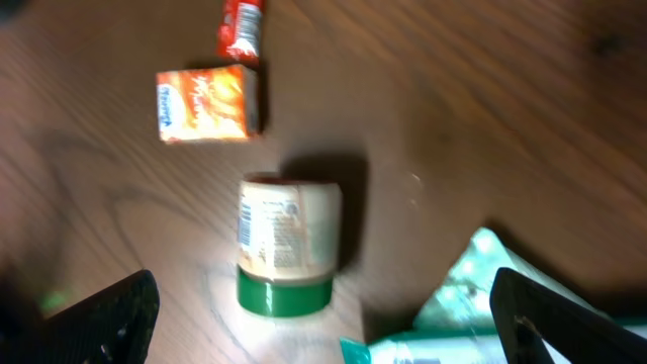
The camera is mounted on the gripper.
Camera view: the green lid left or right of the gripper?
left
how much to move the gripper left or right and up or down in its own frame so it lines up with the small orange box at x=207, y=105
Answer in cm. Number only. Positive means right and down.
-8.3, -2.2
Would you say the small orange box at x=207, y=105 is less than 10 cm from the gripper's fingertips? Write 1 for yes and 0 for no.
0
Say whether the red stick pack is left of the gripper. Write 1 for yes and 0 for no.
1
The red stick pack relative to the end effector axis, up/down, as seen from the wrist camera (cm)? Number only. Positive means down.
-7.1
